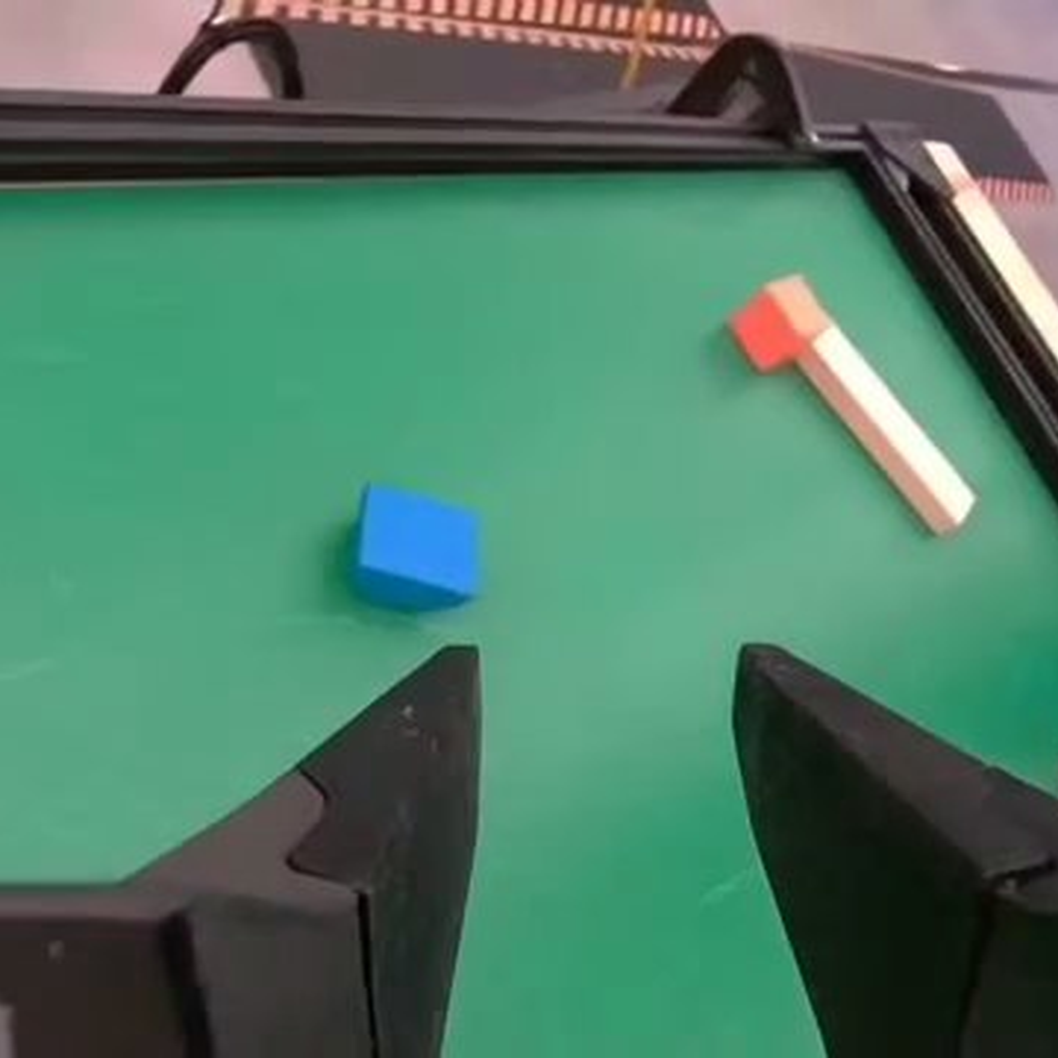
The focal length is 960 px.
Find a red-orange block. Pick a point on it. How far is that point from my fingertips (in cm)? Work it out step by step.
Where the fingertips would meet: pixel (608, 704), depth ≈ 11.0 cm
Red-orange block: pixel (783, 321), depth ≈ 43.9 cm
Forward = object depth − fingertip depth = 43.9 − 11.0 = 32.9 cm
Right of the fingertips ≈ 11.2 cm
Down from the fingertips ≈ -11.9 cm
Straight-line distance = √(forward² + right² + down²) = √(32.9² + 11.2² + (-11.9)²) = 36.7 cm
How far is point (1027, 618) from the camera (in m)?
0.485
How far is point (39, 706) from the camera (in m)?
0.234
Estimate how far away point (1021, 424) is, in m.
0.563
